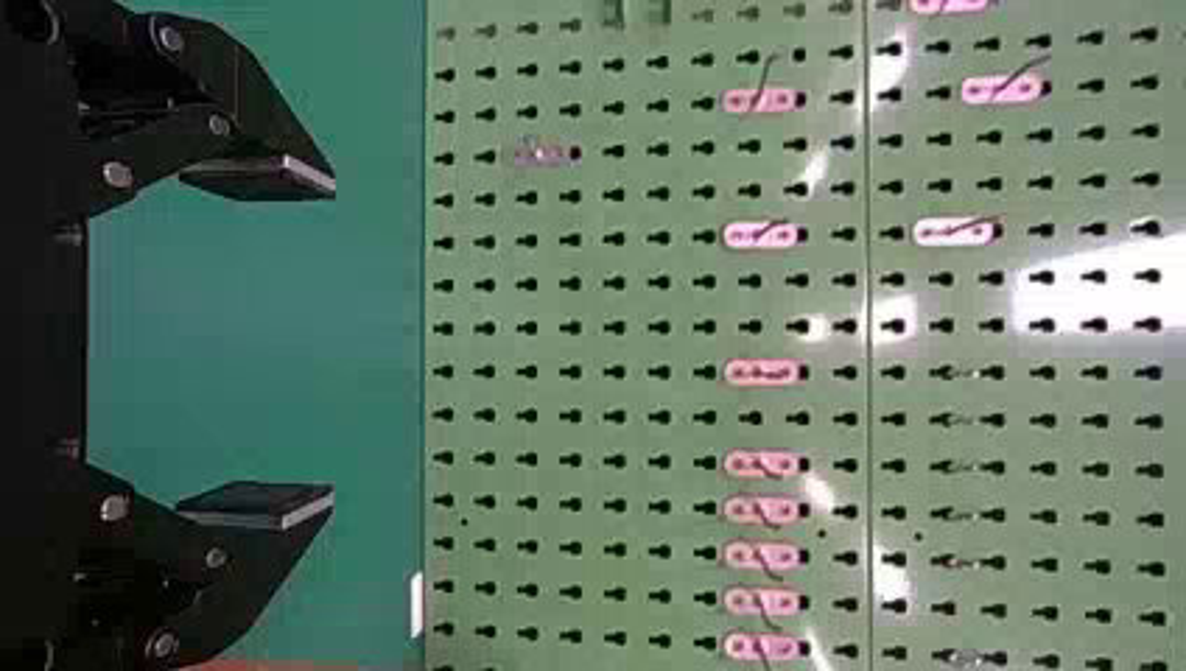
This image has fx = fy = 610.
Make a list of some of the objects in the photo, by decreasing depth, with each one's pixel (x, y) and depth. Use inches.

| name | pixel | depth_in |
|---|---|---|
| pink plastic hook | [739, 233] | 25.0 |
| pink plastic hook | [776, 99] | 24.9 |
| pink plastic hook | [742, 370] | 24.8 |
| pink plastic hook | [739, 462] | 24.8 |
| pink plastic hook | [745, 510] | 24.7 |
| pink plastic hook | [745, 554] | 24.7 |
| pink plastic hook | [759, 602] | 24.7 |
| green metal pegboard | [879, 292] | 24.3 |
| pink plastic hook | [960, 230] | 24.0 |
| pink plastic hook | [994, 90] | 24.0 |

